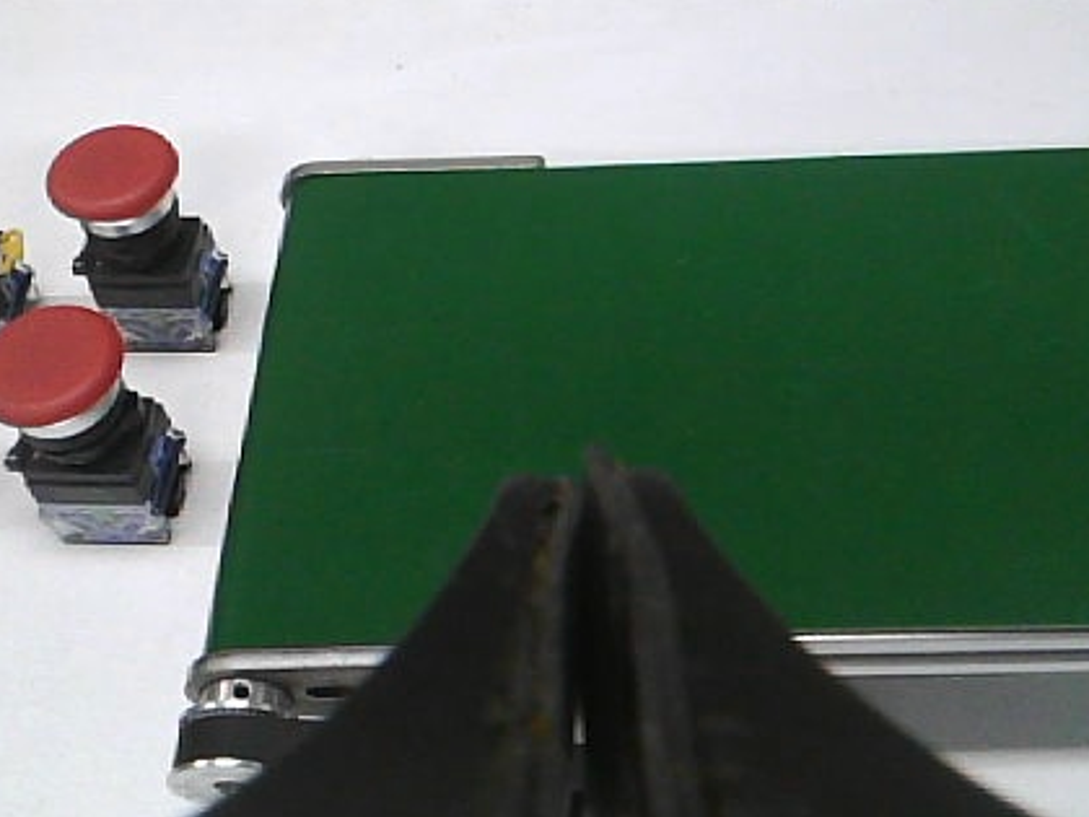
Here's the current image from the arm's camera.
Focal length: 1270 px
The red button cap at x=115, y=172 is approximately 4 centimeters in width.
